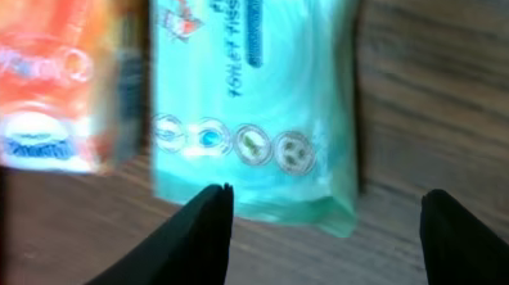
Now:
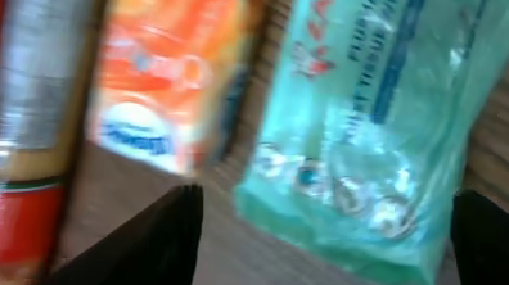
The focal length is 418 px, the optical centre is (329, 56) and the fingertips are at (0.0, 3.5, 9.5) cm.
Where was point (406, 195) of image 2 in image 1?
[300, 128]
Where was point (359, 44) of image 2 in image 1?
out of view
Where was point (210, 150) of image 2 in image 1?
[114, 141]
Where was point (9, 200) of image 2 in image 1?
out of view
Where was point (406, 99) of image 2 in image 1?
[273, 35]
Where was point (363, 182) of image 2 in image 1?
[260, 128]
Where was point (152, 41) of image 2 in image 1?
[29, 47]
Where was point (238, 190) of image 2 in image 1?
[153, 174]
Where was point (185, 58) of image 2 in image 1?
[65, 54]
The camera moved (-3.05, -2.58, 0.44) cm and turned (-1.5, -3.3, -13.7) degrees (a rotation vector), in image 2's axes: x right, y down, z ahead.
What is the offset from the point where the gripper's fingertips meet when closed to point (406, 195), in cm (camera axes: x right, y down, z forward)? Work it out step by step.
In image 1: (300, 128)
Lens distortion: small
With the camera's turn undone = (300, 128) rotated by (1.5, 3.3, 13.7) degrees = (309, 111)
Parallax in x = 309 - 406 = -97 px
Pixels from centre = 309 - 329 = -20 px
Depth = (focal length × move right - pixels from centre × move ahead) / parallax = (418 × (-3.05) - (-20) × 0.44) / (-97) = (-1274.9 - (-8.8)) / (-97) = -1266.1 / (-97) = 13.1 cm
Right of the camera = (x - centre x) × depth / focal length = (406 - 329) × 13.1 / 418 = 2.4 cm
Down from the camera = (y - centre y) × depth / focal length = (195 - 56) × 13.1 / 418 = 4.4 cm
Offset = (right, down, depth) - fingertips = (2.4, 4.4, 13.1) - (0.0, 3.5, 9.5) = (2.4, 0.9, 3.6) cm
Between the fingers? no
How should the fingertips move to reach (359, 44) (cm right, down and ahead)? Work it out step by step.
In image 1: out of view, so can't triangulate
Estimated depth ≈ 12.8 cm
Right of the camera = (x - centre x) × depth / focal length = (359 - 329) × 12.8 / 418 = 0.9 cm
Down from the camera = (y - centre y) × depth / focal length = (44 - 56) × 12.8 / 418 = -0.4 cm
Offset = (right, down, depth) - fingertips = (0.9, -0.4, 12.8) - (0.0, 3.5, 9.5) = (0.9, -3.9, 3.3) cm
Between the fingers? no
